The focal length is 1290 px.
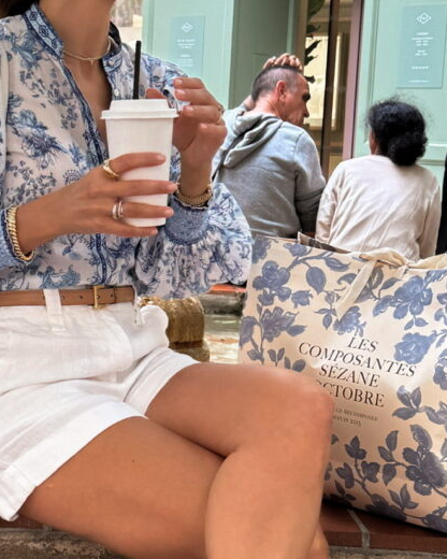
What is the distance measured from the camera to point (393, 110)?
5.80 m

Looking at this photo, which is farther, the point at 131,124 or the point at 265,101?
the point at 265,101

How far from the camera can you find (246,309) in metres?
2.27

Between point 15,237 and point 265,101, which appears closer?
point 15,237

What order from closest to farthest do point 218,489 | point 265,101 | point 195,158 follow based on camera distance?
1. point 218,489
2. point 195,158
3. point 265,101

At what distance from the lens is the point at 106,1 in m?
2.32

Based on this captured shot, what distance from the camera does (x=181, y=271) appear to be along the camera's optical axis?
234 centimetres

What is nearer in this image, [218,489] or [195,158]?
[218,489]

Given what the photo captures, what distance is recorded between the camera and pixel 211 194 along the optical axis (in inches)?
92.5

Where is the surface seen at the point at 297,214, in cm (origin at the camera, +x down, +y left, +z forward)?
(-30, -34, 607)

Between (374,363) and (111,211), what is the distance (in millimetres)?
495

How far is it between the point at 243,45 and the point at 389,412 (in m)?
9.16

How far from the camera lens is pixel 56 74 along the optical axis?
2.27m

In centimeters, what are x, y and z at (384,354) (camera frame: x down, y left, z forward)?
(12, -25, 205)

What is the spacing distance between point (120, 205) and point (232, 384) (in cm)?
33

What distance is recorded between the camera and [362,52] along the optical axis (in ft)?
33.5

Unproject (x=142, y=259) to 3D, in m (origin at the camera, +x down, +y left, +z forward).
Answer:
(-0.04, 0.15, 2.30)

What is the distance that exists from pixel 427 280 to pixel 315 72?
9.85m

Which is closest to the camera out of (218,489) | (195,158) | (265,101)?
(218,489)

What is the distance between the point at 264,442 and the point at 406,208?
156 inches

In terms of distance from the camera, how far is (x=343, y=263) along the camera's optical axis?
2.12 meters

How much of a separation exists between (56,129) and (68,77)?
0.10m

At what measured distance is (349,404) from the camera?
209 centimetres
